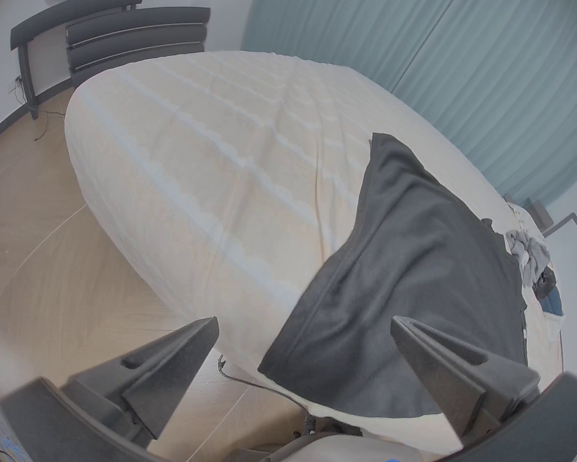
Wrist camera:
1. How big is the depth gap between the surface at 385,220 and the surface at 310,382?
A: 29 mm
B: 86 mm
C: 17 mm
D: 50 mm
B
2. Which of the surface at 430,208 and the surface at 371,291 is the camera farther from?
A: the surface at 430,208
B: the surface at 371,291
A
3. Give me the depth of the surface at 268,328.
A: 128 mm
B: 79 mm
A
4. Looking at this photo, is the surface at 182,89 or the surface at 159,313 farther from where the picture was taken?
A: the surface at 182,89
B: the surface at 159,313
B
